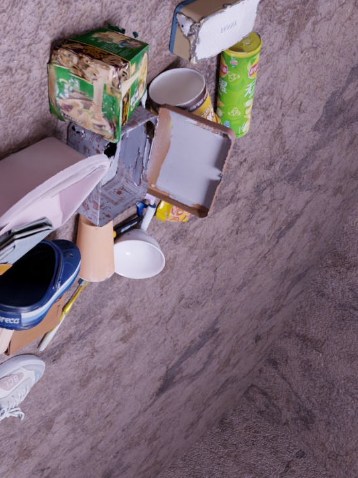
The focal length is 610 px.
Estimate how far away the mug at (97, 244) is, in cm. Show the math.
Endpoints: (87, 220), (87, 281)
Real size ≈ 11.2 cm
Size in pixels = 281 − 220 = 61 px
Distance from the camera = focal length × real size / size in pixels = 610 × 11.2 / 61 = 112.0 cm
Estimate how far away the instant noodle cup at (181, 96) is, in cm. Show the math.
Endpoints: (147, 102), (211, 102)
Real size ≈ 10.9 cm
Size in pixels = 211 − 147 = 64 px
Distance from the camera = focal length × real size / size in pixels = 610 × 10.9 / 64 = 103.9 cm
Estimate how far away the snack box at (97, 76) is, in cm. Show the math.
Endpoints: (109, 24), (109, 141)
Real size ≈ 15.8 cm
Size in pixels = 141 − 24 = 117 px
Distance from the camera = focal length × real size / size in pixels = 610 × 15.8 / 117 = 82.4 cm
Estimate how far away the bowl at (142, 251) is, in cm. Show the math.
Endpoints: (113, 255), (164, 255)
Real size ≈ 10.2 cm
Size in pixels = 164 − 113 = 51 px
Distance from the camera = focal length × real size / size in pixels = 610 × 10.2 / 51 = 122.0 cm
